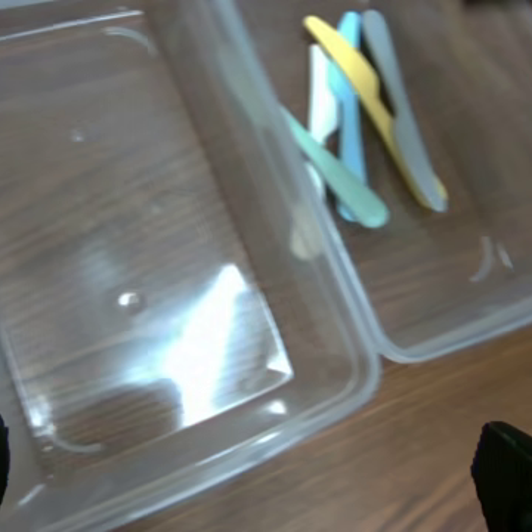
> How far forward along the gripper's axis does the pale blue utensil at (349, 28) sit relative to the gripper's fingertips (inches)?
13.8 in more.
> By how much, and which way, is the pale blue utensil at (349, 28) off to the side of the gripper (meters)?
Just about 0.082 m right.
